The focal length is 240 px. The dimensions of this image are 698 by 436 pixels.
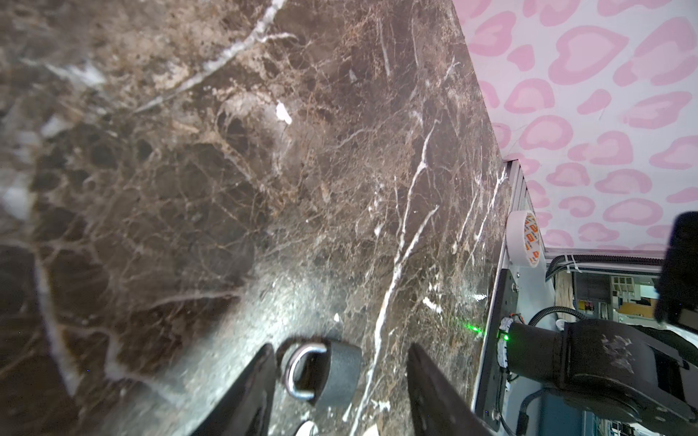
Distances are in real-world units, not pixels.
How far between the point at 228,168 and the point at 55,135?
0.178 feet

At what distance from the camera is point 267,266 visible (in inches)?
5.01

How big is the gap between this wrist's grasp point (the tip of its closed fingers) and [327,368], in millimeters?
53

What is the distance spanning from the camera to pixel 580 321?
29.3cm

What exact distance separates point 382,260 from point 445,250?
0.106 meters

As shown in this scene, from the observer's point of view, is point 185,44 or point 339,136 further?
point 339,136

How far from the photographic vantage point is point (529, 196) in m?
0.529

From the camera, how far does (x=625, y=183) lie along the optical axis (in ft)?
1.392

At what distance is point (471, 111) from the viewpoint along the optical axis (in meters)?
0.324

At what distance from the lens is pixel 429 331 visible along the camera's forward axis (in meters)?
0.234

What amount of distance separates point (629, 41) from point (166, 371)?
1.811 feet

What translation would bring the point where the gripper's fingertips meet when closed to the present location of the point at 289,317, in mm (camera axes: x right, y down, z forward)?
(-27, 1, 41)

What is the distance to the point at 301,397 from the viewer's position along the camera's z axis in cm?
13.0

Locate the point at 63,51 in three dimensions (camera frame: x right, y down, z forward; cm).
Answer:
(-9.2, -5.2, 8.2)

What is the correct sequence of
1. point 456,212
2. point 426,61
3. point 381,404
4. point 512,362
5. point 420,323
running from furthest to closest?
point 512,362 > point 456,212 > point 426,61 > point 420,323 > point 381,404

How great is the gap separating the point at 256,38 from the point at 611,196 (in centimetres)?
63.6

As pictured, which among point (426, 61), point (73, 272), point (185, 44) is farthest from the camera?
point (426, 61)

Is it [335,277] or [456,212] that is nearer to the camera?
[335,277]

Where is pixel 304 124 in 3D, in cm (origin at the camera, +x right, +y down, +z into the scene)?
(-2.1, -5.1, 14.5)

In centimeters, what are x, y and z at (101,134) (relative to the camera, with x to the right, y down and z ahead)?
(-8.5, -2.8, 8.7)

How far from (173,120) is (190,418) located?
117mm

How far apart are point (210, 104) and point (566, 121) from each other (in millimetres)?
528

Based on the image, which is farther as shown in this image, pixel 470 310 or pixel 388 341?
pixel 470 310

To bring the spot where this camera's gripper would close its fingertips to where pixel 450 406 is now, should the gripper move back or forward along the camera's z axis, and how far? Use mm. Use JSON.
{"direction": "back", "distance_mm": 31}

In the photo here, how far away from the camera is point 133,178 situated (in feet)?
0.304

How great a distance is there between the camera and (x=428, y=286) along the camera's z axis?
235 mm

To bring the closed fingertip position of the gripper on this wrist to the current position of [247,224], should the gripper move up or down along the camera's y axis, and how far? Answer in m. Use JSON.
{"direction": "up", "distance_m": 0.048}
